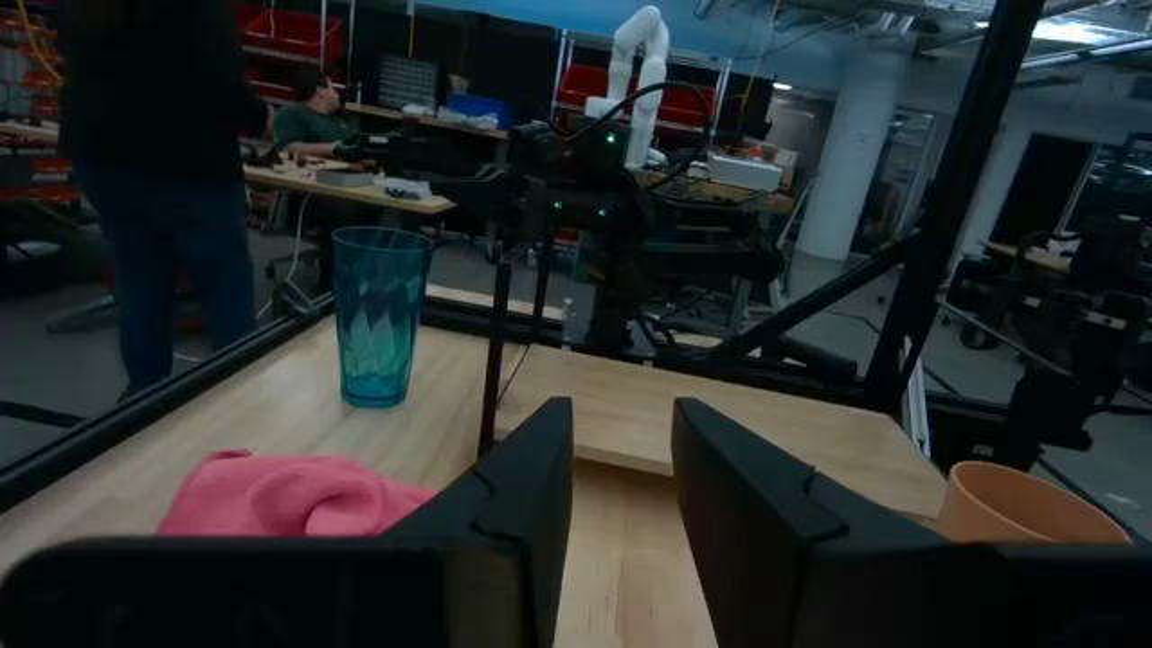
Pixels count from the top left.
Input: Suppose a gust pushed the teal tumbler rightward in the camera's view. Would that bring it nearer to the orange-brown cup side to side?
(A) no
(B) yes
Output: (B) yes
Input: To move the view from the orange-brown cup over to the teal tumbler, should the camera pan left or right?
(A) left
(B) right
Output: (A) left
